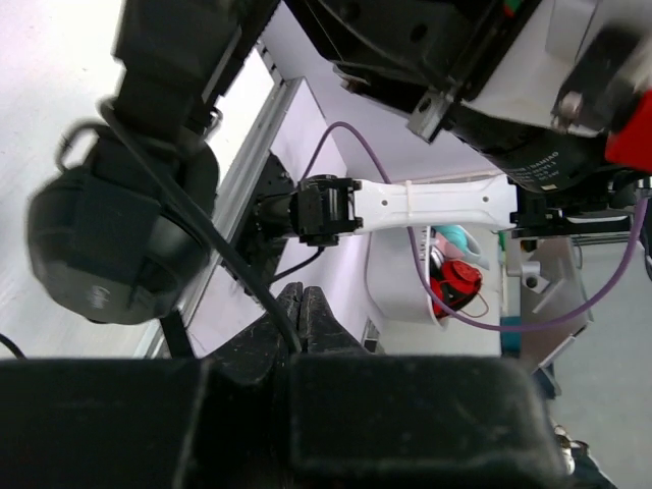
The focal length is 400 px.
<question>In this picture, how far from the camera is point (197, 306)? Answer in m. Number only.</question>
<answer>0.455</answer>
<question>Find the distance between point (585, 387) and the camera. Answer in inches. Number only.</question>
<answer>84.4</answer>
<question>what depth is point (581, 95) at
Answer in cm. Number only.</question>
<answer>9.4</answer>
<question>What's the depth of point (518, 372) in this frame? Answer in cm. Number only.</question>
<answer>3.5</answer>
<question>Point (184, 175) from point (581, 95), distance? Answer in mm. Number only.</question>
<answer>182</answer>
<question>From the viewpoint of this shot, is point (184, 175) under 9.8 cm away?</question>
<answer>no</answer>
